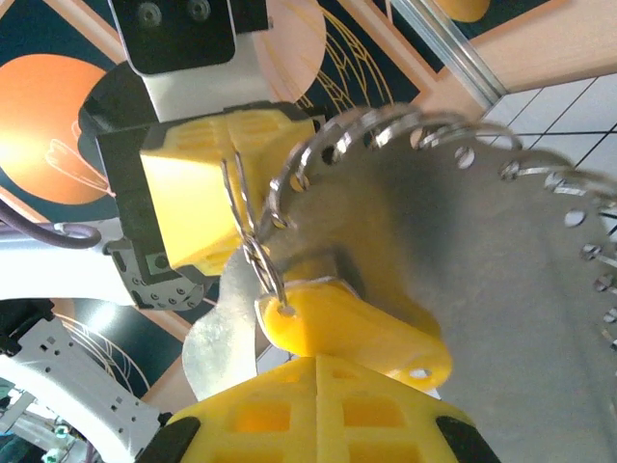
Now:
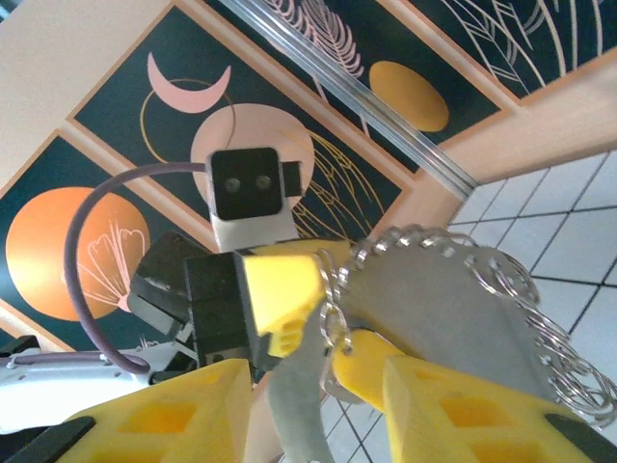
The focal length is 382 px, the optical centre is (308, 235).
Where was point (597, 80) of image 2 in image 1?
out of view
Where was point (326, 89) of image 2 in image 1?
out of view
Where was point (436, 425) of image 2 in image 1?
on the gripper
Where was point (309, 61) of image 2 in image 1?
out of view
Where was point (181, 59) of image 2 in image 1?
out of view
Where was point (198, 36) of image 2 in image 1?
out of view
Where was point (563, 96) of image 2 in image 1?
out of view
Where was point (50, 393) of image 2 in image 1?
[14, 280]
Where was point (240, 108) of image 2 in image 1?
out of view
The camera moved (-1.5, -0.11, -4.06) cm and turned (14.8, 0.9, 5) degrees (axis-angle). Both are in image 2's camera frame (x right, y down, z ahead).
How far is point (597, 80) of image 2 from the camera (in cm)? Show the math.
In image 1: out of view, so can't triangulate
Estimated depth ≈ 44.5 cm
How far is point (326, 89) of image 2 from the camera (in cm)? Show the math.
In image 1: out of view, so can't triangulate
Estimated depth ≈ 80.9 cm
